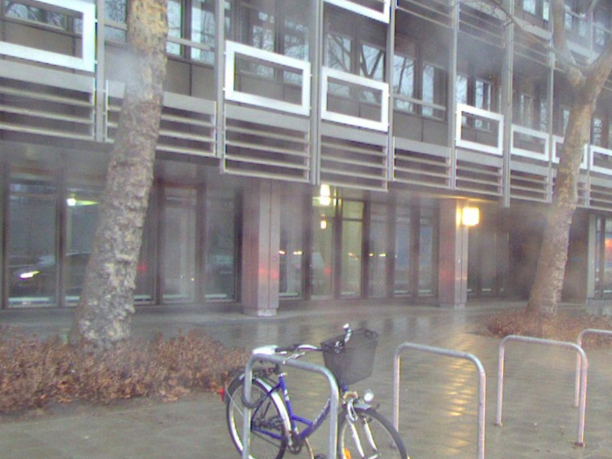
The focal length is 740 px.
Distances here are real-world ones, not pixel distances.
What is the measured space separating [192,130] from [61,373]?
25.0ft

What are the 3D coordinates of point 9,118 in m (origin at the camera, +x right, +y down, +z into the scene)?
(-5.04, -1.81, 12.78)

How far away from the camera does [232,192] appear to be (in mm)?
21420

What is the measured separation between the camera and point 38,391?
671 centimetres

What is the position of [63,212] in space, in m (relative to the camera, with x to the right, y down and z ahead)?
(-5.35, -0.35, 16.52)

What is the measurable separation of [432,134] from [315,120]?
546 cm

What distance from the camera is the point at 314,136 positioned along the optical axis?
52.6 ft

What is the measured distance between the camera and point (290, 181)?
758 inches

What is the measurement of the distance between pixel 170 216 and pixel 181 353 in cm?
1239

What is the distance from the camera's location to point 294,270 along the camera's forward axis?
859 inches

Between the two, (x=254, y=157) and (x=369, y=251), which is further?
(x=369, y=251)

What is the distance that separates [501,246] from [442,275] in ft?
22.9

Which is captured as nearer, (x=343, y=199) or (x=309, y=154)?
(x=309, y=154)

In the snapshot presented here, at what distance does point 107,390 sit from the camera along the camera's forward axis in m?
6.95

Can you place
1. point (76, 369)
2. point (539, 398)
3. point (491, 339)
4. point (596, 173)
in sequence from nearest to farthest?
1. point (76, 369)
2. point (539, 398)
3. point (491, 339)
4. point (596, 173)

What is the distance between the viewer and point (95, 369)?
719 cm

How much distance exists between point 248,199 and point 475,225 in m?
12.5

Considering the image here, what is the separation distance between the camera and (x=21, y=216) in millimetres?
27383

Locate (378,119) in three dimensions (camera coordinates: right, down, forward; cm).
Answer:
(171, -245, 1751)

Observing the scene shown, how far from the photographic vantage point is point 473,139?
2008cm

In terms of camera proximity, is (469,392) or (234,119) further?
(234,119)

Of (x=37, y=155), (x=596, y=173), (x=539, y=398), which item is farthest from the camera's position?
(x=596, y=173)

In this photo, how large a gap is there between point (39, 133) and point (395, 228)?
1348cm
